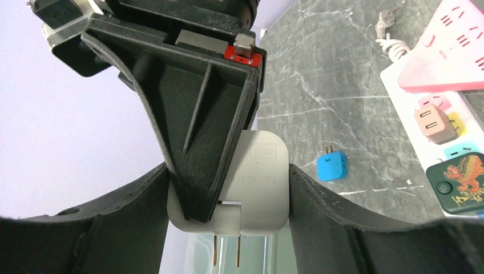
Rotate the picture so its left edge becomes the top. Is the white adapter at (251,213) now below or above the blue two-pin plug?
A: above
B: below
A
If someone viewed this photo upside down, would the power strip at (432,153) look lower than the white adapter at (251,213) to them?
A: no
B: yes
B
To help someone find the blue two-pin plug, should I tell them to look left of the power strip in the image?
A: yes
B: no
A
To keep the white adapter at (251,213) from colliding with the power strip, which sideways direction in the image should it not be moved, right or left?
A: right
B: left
A
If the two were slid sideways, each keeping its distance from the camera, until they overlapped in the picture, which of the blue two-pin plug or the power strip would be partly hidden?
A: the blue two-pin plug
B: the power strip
A
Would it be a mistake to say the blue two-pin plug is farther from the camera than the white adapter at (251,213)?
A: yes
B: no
B
